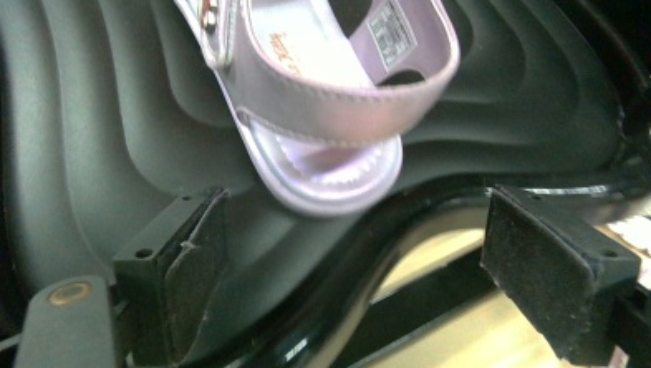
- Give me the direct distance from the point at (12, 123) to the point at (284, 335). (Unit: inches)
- The distance is about 4.6 in.
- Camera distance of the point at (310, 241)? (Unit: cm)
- Somewhere near 12.0 cm.
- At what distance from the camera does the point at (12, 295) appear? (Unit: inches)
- 3.9 in from the camera.
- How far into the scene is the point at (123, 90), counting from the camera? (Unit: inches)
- Looks like 5.3 in.
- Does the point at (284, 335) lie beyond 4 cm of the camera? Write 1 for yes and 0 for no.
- 1
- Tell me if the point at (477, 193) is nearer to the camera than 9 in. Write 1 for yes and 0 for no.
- 1
